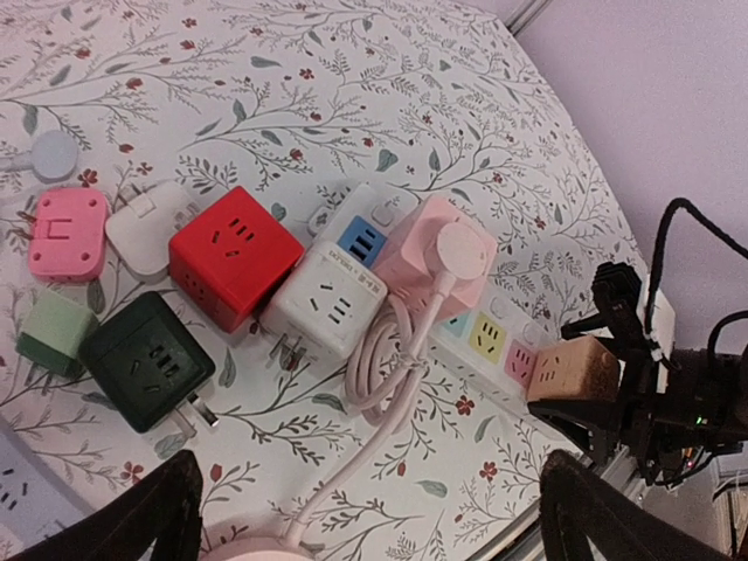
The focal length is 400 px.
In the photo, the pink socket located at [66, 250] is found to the left of the gripper.
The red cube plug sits 16cm from the gripper's fingertips.
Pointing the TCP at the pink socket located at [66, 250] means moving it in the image up.
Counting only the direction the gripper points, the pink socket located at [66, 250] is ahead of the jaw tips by 13cm.
